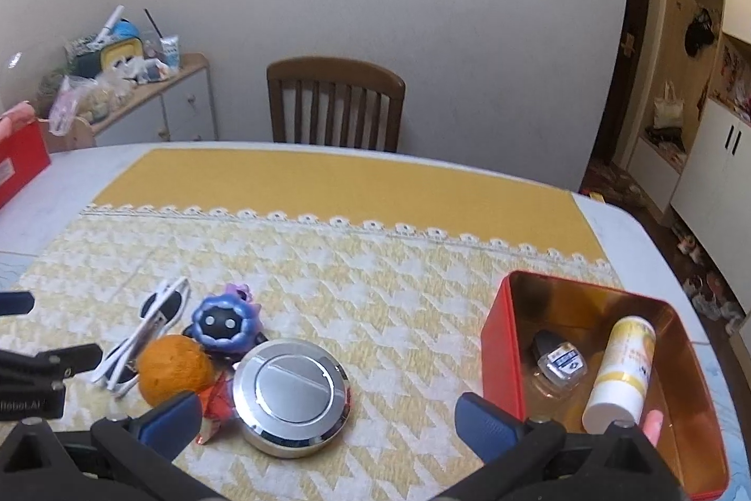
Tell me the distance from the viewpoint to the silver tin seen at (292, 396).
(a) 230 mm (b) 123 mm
(a) 230 mm
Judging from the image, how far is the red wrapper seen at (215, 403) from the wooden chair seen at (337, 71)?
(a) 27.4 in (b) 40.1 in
(b) 40.1 in
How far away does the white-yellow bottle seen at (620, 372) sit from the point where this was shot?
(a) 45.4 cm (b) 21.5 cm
(b) 21.5 cm
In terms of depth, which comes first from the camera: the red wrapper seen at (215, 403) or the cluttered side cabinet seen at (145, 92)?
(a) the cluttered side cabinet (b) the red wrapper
(b) the red wrapper
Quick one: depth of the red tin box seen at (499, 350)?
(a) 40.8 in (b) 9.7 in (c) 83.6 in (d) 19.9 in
(b) 9.7 in
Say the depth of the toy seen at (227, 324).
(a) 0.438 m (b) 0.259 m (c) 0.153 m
(b) 0.259 m
